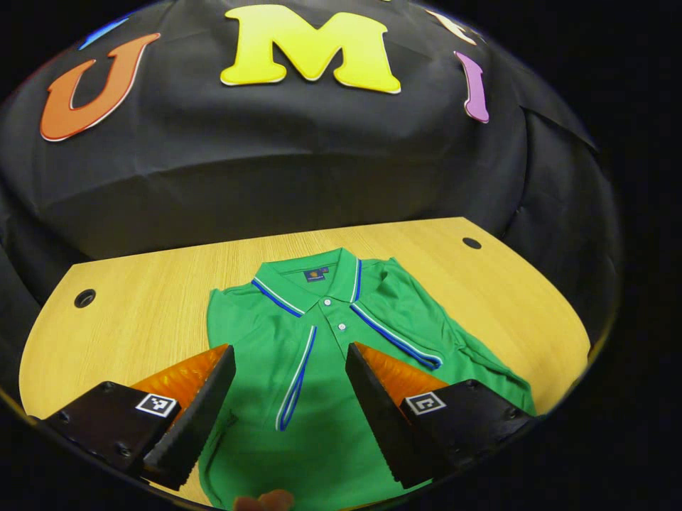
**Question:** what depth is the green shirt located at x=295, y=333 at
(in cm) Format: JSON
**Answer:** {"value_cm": 24.5}

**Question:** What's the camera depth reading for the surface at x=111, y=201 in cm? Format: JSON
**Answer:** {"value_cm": 24.6}

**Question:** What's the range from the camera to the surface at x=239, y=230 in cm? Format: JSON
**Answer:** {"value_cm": 40.9}

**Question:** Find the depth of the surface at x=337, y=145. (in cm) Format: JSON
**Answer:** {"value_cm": 38.1}

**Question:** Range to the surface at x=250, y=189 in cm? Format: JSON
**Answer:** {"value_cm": 37.0}

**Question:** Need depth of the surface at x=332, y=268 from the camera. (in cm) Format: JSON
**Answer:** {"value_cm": 35.1}

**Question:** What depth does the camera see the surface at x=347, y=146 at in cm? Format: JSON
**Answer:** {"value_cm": 39.0}

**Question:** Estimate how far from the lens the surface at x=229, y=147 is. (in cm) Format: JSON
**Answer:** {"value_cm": 30.9}

